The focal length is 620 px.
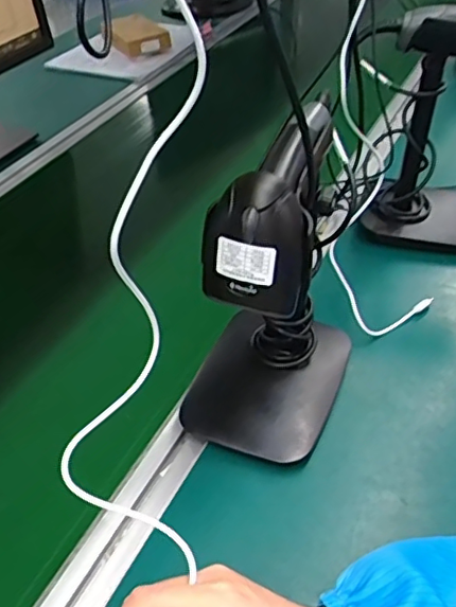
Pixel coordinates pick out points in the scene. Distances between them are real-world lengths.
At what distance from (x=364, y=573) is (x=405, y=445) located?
0.179 m

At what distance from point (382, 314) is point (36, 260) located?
50.5 cm

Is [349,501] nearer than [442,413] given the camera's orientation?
Yes

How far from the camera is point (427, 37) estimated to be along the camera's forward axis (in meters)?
0.665

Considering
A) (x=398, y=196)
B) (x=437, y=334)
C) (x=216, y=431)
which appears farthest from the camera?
(x=398, y=196)

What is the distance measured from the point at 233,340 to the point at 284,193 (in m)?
0.212

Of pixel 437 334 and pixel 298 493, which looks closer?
pixel 298 493

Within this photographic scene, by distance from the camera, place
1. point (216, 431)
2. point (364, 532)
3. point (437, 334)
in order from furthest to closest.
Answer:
point (437, 334) → point (216, 431) → point (364, 532)

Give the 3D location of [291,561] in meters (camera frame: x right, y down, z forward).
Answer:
(0.047, 0.192, 0.440)

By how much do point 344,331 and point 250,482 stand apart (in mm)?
199

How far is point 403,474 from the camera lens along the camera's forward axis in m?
0.501

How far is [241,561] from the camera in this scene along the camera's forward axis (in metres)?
0.444

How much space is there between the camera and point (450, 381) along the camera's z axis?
1.926 ft

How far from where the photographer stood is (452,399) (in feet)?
1.874

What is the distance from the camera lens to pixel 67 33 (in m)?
1.255

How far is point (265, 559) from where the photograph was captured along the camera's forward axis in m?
0.443

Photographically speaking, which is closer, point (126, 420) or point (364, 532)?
point (364, 532)

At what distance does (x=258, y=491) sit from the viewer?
48.2 cm

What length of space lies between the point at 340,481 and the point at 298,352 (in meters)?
0.131

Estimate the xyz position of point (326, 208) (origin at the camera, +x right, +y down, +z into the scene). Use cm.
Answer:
(7.3, -7.0, 47.6)

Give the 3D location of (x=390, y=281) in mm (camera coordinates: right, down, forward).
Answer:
(187, -23, 723)

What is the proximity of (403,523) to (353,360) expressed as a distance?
173mm

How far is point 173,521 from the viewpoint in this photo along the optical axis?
469 mm
